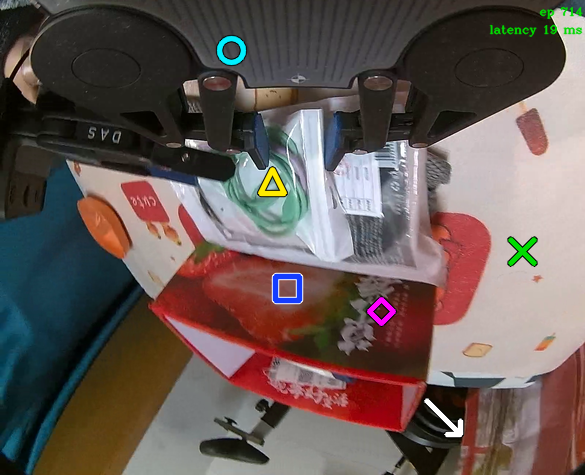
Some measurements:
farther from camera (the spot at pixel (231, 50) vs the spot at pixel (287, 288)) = the spot at pixel (287, 288)
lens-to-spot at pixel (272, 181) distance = 7 inches
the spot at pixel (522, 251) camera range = 8 inches
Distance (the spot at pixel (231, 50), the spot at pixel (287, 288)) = 9 inches
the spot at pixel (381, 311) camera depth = 8 inches
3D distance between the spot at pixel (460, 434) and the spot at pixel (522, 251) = 33 inches
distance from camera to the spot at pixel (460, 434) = 23 inches
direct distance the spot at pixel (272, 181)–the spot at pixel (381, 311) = 5 inches
